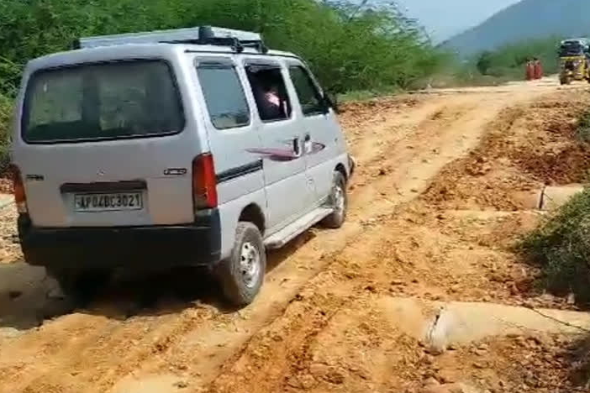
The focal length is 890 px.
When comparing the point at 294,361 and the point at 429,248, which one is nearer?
the point at 294,361

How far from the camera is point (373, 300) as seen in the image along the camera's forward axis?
6.24 metres

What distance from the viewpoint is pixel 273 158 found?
271 inches

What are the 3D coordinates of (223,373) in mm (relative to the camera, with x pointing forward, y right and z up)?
(5078, -408, -1004)

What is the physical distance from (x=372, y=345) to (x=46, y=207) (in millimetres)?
2424

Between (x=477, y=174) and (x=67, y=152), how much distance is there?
20.3 ft

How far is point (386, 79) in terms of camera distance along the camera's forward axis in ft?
73.2

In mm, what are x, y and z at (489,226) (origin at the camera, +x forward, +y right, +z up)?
(8447, 1842, -282)

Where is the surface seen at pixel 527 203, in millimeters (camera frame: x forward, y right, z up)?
(9426, 2456, -75)

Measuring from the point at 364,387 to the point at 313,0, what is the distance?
1753 cm

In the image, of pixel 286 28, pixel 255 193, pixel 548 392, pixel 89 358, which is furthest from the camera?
pixel 286 28

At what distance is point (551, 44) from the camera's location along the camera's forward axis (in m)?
47.2

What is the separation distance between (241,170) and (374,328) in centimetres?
148

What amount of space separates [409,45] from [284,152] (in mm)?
17053

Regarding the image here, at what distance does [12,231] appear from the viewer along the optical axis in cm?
927

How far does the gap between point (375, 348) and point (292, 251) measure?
8.74 feet

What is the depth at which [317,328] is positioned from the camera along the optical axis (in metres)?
5.71

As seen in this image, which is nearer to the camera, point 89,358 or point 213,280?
point 89,358

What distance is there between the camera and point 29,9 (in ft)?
46.7

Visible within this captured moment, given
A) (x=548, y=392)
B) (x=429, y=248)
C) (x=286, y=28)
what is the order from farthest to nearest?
(x=286, y=28) > (x=429, y=248) > (x=548, y=392)

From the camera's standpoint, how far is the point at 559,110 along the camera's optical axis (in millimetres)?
14257

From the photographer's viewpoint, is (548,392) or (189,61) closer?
(548,392)

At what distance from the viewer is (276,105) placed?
7.28 metres
